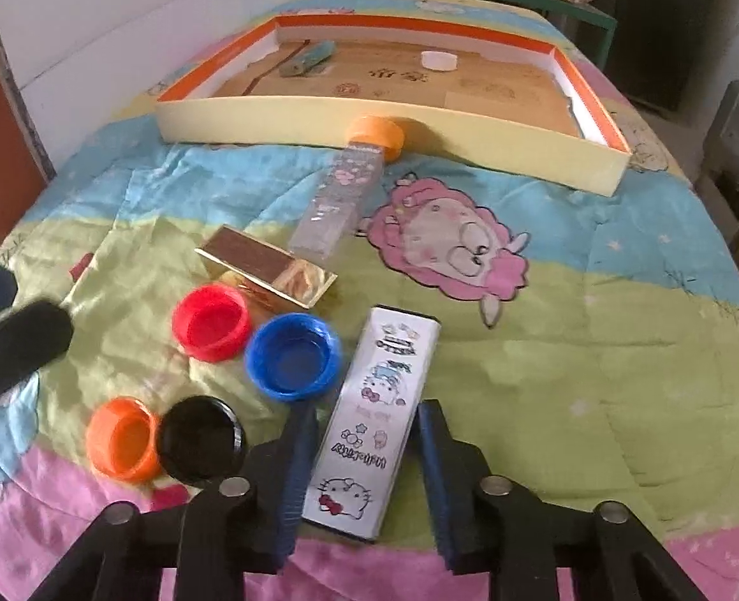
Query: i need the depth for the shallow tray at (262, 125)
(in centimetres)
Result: 21.3
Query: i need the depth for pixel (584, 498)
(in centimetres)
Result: 10.8
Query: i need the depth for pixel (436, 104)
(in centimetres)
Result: 25.3
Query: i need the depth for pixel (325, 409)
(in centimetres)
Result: 12.7
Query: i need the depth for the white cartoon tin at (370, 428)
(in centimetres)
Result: 11.4
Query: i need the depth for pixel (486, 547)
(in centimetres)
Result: 6.4
